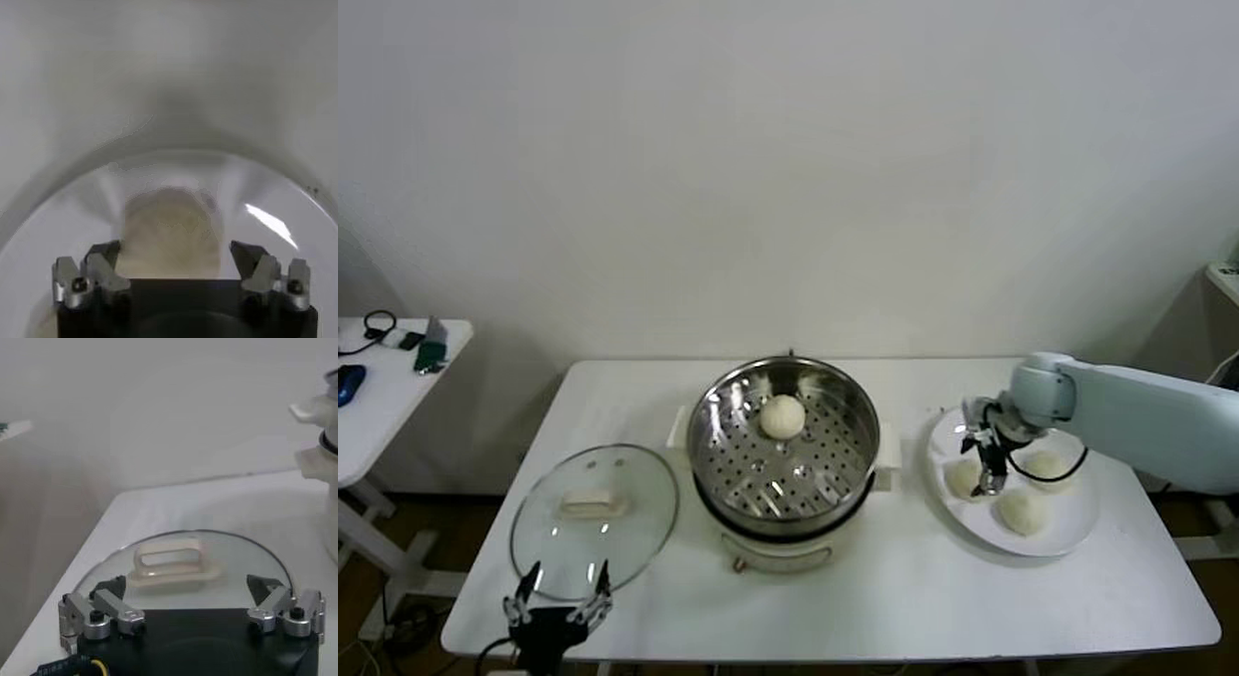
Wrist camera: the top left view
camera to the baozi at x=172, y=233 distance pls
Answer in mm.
247
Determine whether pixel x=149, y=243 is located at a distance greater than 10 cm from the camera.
Yes.
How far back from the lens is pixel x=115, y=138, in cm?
25.4
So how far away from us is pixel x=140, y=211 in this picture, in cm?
24.0
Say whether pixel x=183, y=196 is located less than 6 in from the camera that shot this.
No.
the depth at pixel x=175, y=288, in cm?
15.7
